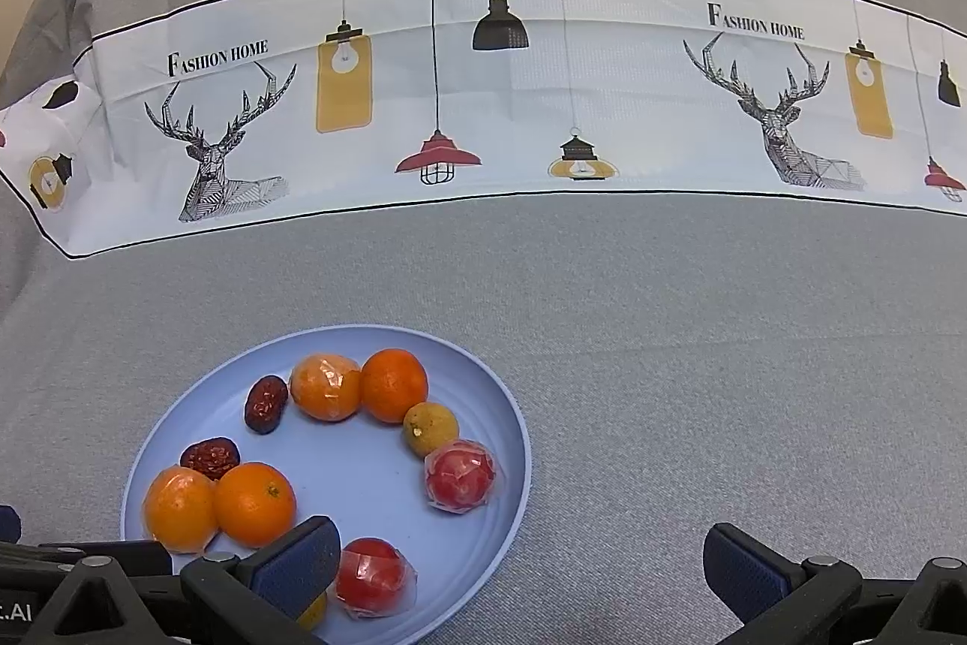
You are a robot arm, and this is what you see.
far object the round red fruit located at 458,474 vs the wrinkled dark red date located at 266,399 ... wrinkled dark red date
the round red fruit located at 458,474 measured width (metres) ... 0.030
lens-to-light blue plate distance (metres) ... 0.265
